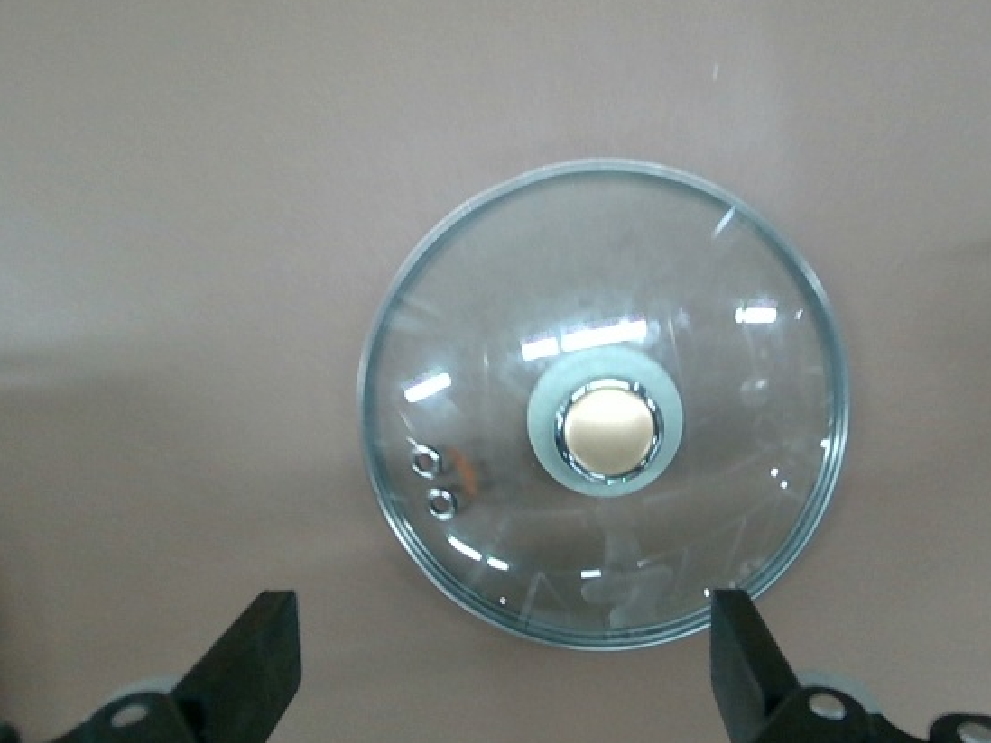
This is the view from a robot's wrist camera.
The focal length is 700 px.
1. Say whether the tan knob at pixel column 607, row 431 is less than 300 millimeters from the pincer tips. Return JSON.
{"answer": true}
